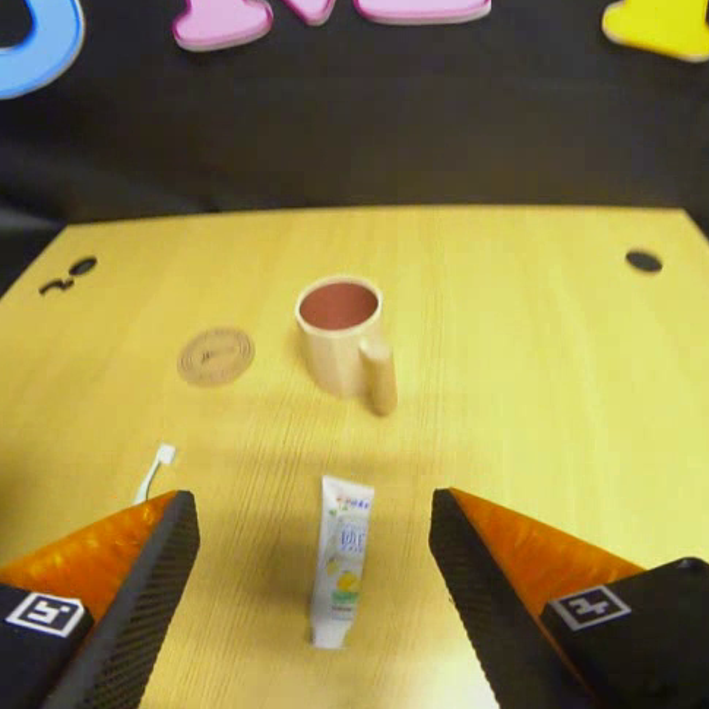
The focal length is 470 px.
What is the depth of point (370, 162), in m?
0.63
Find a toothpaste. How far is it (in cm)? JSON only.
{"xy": [341, 562], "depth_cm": 30.6}
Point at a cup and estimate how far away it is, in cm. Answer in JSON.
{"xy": [341, 332], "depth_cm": 39.0}
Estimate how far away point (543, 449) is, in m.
0.35
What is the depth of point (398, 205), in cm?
68.4
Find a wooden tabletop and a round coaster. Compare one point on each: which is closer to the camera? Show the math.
Wooden tabletop: pixel (567, 437), depth: about 34.9 cm
Round coaster: pixel (217, 355), depth: about 51.9 cm
Depths: 34.9 < 51.9
Answer: wooden tabletop
